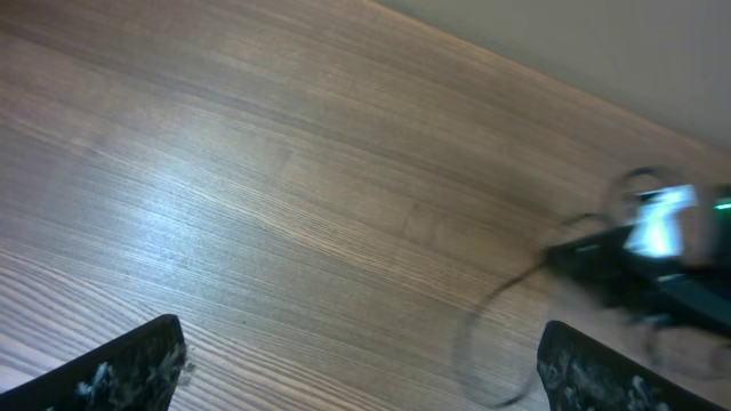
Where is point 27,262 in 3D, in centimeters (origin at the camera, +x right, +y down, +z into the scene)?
(-34.4, 5.7, 37.2)

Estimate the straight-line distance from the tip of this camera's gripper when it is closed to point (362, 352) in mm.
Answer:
328

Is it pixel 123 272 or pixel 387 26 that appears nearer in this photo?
pixel 123 272

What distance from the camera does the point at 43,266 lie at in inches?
14.69

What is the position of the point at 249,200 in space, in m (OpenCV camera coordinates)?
(-0.136, -0.007, 0.431)

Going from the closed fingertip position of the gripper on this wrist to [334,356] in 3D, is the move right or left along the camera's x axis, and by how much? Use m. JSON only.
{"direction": "left", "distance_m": 0.033}

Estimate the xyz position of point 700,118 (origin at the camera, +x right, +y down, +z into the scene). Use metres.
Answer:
(0.514, -0.136, 0.563)

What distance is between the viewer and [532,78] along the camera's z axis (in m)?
0.566

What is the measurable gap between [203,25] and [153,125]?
0.532 ft

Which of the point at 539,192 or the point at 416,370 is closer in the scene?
the point at 416,370

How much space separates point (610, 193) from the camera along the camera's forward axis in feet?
1.710

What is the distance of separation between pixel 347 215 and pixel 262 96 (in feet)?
0.633

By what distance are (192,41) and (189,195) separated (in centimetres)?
21.9

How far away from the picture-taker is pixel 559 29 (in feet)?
1.688

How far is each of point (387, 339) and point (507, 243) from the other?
0.195m

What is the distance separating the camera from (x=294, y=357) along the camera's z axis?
38.6cm

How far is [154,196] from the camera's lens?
0.414m

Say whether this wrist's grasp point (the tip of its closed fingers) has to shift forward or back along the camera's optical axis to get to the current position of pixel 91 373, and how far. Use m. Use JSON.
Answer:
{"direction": "back", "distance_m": 0.031}

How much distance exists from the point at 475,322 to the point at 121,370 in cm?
41.2

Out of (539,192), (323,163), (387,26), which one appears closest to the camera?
(323,163)

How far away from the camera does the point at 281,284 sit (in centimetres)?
40.7

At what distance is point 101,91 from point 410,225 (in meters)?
0.409

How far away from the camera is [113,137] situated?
1.404ft

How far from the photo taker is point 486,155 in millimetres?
506

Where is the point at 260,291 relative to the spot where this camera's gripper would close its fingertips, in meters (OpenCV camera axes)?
(-0.113, 0.059, 0.306)

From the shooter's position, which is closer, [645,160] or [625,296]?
[625,296]

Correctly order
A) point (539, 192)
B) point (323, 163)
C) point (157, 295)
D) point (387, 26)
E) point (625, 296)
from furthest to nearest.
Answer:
1. point (387, 26)
2. point (539, 192)
3. point (323, 163)
4. point (157, 295)
5. point (625, 296)
